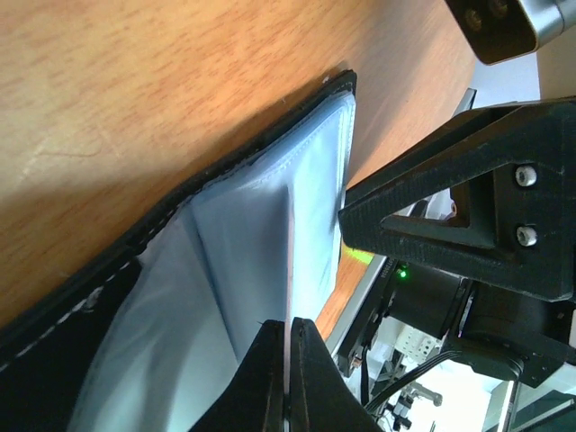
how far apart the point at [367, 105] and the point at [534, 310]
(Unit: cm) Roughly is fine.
24 cm
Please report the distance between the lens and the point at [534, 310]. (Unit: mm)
278 mm
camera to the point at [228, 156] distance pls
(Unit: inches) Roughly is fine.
3 in
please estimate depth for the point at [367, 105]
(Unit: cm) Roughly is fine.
16 cm
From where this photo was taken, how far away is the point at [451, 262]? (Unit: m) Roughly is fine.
0.13 m
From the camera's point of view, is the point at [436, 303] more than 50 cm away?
no
